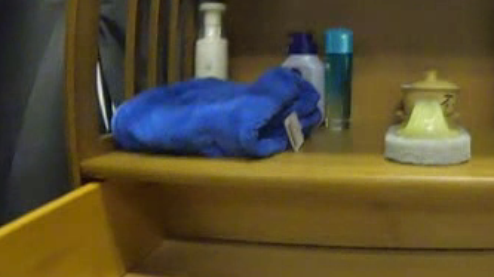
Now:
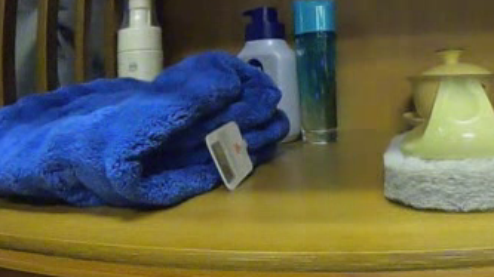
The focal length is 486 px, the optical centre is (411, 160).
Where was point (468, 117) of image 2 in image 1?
[429, 118]
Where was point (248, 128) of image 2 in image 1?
[301, 116]
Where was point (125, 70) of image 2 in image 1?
[202, 70]
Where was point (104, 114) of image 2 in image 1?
[235, 104]
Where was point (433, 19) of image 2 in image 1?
[422, 43]
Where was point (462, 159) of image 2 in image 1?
[425, 138]
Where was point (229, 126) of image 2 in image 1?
[293, 115]
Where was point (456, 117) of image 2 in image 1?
[424, 118]
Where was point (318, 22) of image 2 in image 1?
[342, 46]
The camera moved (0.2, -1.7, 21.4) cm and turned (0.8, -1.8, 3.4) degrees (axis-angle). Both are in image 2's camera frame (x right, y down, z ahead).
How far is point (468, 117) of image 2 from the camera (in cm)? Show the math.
Same point in image 1: (429, 118)
Lens distortion: too large to triangulate
Depth ~ 22.3 cm
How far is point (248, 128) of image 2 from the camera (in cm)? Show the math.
Same point in image 1: (301, 116)
Lens distortion: too large to triangulate
Depth ~ 31.8 cm
